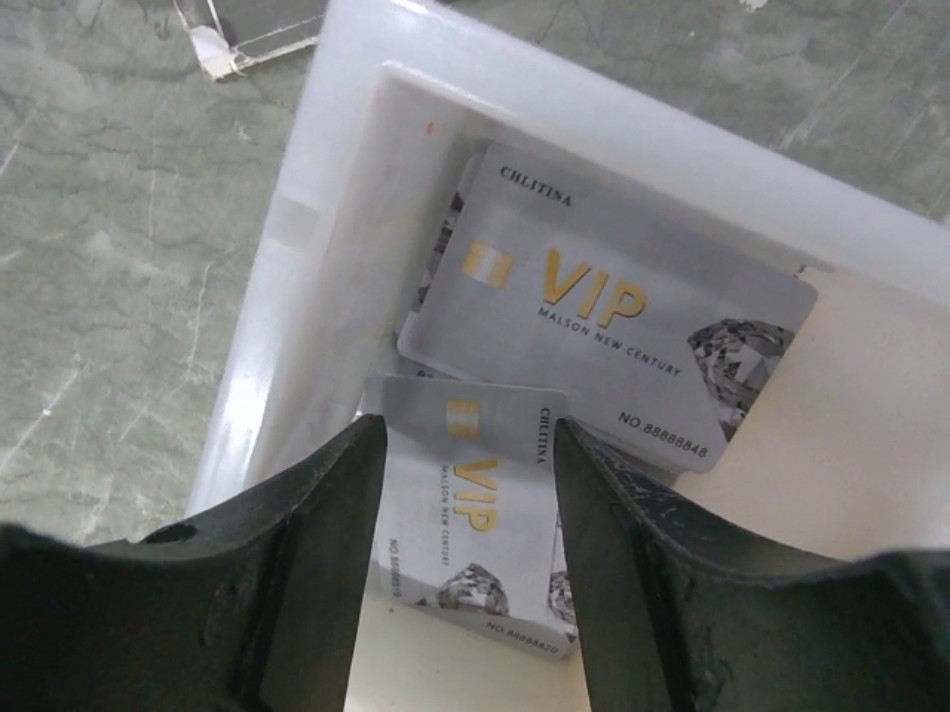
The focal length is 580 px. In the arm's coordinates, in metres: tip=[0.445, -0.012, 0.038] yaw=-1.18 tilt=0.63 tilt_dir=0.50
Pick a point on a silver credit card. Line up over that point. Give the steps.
Silver credit card: pixel (475, 506)
Where the gripper would land: (479, 429)
Offset right in the image ≈ -0.001 m
Offset up in the image ≈ -0.023 m
Image right, in the arm's axes = (cos(yaw), sin(yaw)) = (cos(-1.18), sin(-1.18)) = (0.381, -0.925)
Image up, in the arm's axes = (-sin(yaw), cos(yaw)) = (0.925, 0.381)
Move = offset right × image right + offset up × image up = -0.001 × (0.381, -0.925) + (-0.023) × (0.925, 0.381) = (-0.022, -0.008) m
New position = tip + move = (0.445, -0.012) + (-0.022, -0.008) = (0.423, -0.020) m
Distance to move = √((-0.022)² + (-0.008)²) = 0.023 m
Already lined up (within 0.02 m)? 0.023 ≥ 0.02, so no
